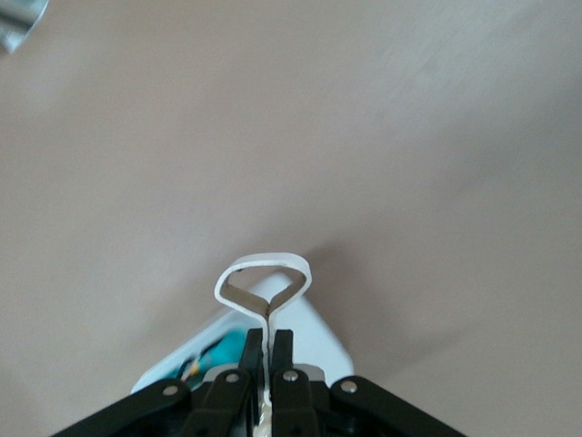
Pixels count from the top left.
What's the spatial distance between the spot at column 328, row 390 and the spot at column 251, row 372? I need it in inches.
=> 1 in.
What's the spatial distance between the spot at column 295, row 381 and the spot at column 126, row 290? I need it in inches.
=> 15 in.
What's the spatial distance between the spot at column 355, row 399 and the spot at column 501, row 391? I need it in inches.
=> 14 in.
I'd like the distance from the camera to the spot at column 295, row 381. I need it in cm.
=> 11 cm.
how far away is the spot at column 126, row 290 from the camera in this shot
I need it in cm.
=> 43 cm.
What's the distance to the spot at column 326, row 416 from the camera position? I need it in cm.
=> 11 cm.
